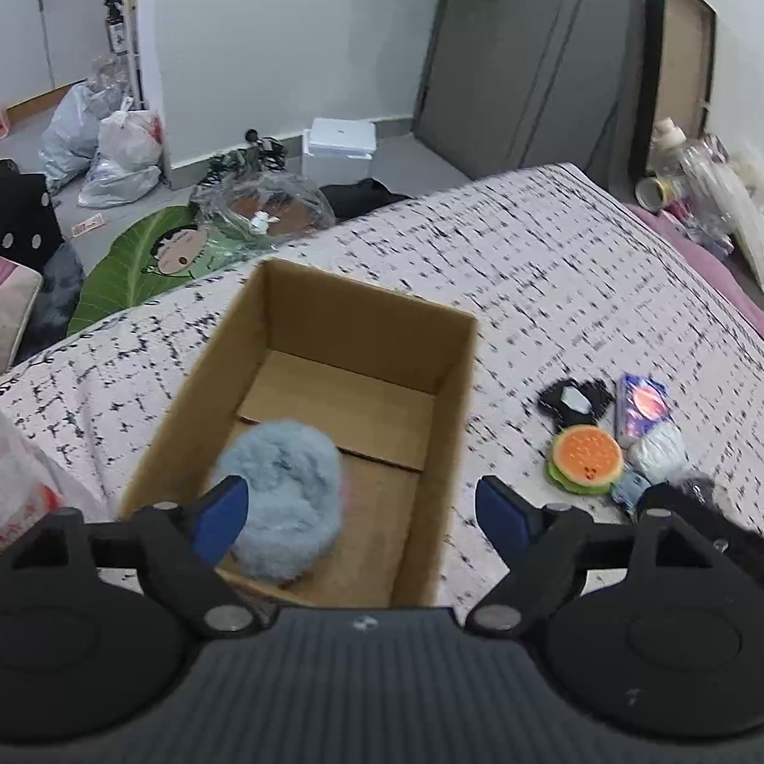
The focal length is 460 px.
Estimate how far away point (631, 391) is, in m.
0.362
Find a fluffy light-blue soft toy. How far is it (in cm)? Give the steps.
Location: (285, 505)
Edges: (260, 423), (308, 569)
Apparent span = √((308 - 260)² + (569 - 423)²) = 154 px
Physical span ≈ 8.6 cm
Distance = focal length × physical span / apparent span = 460 × 8.6 / 154 = 25.7 cm
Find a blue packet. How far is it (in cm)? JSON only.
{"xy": [643, 410], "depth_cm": 35.1}
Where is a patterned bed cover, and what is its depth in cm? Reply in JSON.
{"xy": [584, 271], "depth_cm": 47.3}
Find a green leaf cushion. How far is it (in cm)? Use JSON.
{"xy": [134, 265], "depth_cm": 101.5}
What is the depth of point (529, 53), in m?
1.015
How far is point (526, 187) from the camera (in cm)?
55.6
